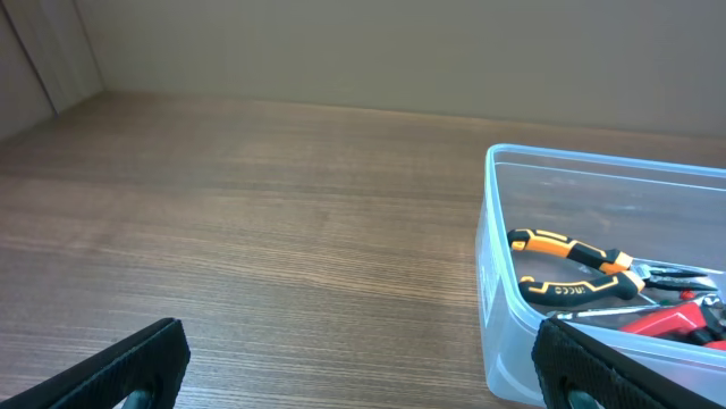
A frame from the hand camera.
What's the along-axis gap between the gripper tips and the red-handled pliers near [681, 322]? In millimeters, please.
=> In the gripper's forward direction, the gap from the tips to the red-handled pliers near [681, 322] measures 127 millimeters.
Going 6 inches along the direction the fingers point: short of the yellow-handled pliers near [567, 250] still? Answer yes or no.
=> Yes.
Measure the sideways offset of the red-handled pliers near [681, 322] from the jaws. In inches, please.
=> To line the gripper up with the red-handled pliers near [681, 322], it needs to move 8.9 inches right.
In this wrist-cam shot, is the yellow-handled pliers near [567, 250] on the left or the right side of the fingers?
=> To grasp the yellow-handled pliers near [567, 250], the jaws have to slide right.
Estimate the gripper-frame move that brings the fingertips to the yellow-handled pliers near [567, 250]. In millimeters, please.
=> Measured from the fingertips in the gripper frame, the yellow-handled pliers near [567, 250] lies 184 millimeters right, 109 millimeters down and 209 millimeters forward.
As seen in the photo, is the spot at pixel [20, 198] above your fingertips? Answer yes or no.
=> Yes.
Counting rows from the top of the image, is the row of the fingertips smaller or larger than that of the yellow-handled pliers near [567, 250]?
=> The row number is larger for the fingertips.
